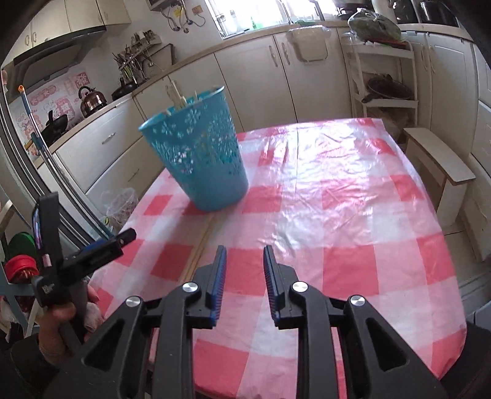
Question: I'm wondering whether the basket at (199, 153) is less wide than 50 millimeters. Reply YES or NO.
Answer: NO

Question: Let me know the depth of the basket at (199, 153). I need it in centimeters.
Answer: approximately 21.4 centimeters

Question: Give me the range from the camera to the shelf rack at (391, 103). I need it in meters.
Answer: approximately 0.619 meters

